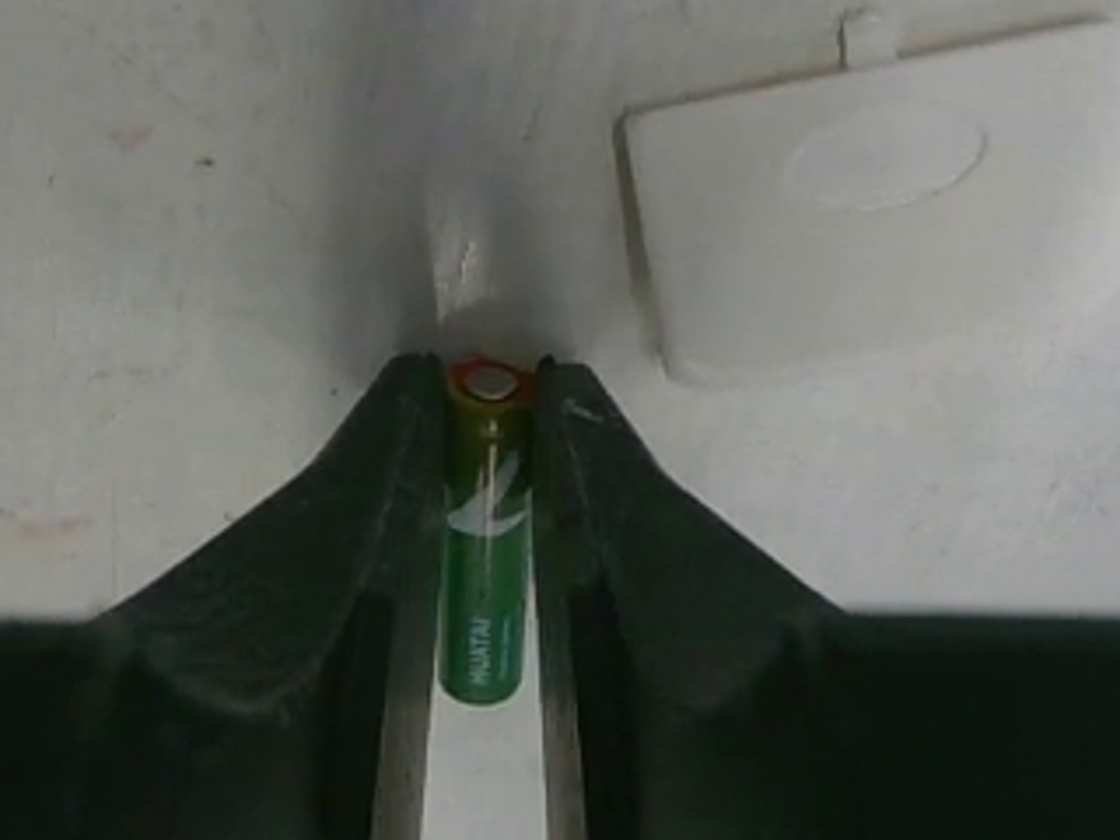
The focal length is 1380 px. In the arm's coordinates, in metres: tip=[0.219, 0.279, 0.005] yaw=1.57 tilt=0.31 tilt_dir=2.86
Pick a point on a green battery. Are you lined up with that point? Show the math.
Green battery: at (488, 544)
Going straight down, the gripper lands at: (483, 396)
Error right in the picture ≈ -0.001 m
Error up in the picture ≈ -0.010 m
Picture right, in the arm's axes = (cos(yaw), sin(yaw)) = (cos(1.57), sin(1.57)) = (0.001, 1.000)
Picture up, in the arm's axes = (-sin(yaw), cos(yaw)) = (-1.000, 0.001)
Move = error right × picture right + error up × picture up = -0.001 × (0.001, 1.000) + (-0.010) × (-1.000, 0.001) = (0.010, -0.001) m
Target = tip + move = (0.219, 0.279) + (0.010, -0.001) = (0.229, 0.278) m
Length of the move = √(0.010² + (-0.001)²) = 0.010 m
Lined up (within 0.02 m)? 0.010 < 0.02, so yes
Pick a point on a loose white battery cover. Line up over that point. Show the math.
Loose white battery cover: at (887, 187)
Going straight down, the gripper lands at: (483, 396)
Error right in the picture ≈ 0.039 m
Error up in the picture ≈ 0.027 m
Picture right, in the arm's axes = (cos(yaw), sin(yaw)) = (cos(1.57), sin(1.57)) = (0.001, 1.000)
Picture up, in the arm's axes = (-sin(yaw), cos(yaw)) = (-1.000, 0.001)
Move = error right × picture right + error up × picture up = 0.039 × (0.001, 1.000) + 0.027 × (-1.000, 0.001) = (-0.027, 0.039) m
Target = tip + move = (0.219, 0.279) + (-0.027, 0.039) = (0.192, 0.318) m
Length of the move = √((-0.027)² + 0.039²) = 0.047 m
Lined up before moving (within 0.02 m)? 0.047 ≥ 0.02, so no
